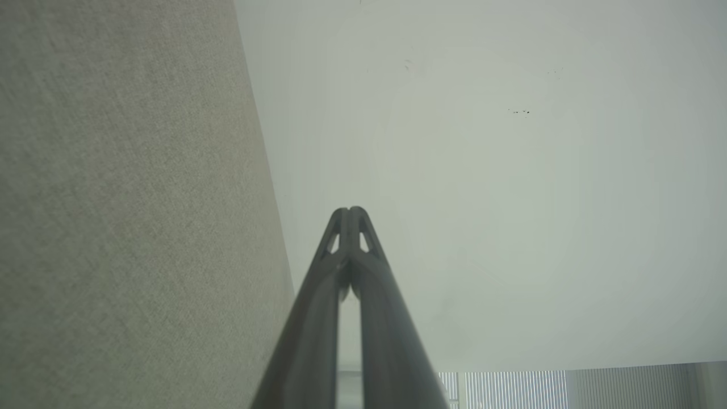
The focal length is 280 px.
The point at (x=498, y=33) sits 0.506 meters from the camera.
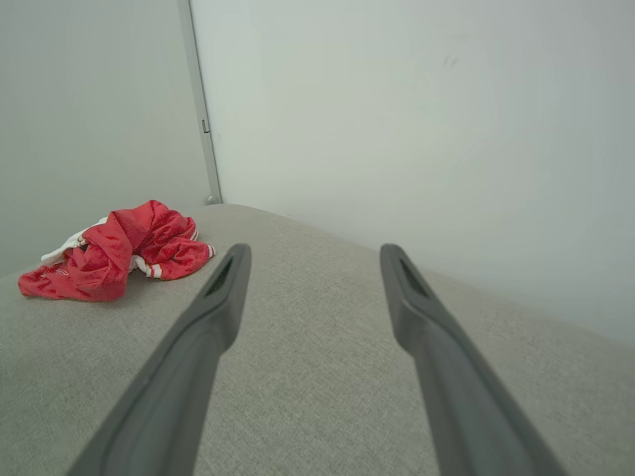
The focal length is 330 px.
The garment at (x=116, y=254) sits 0.330 meters from the camera.
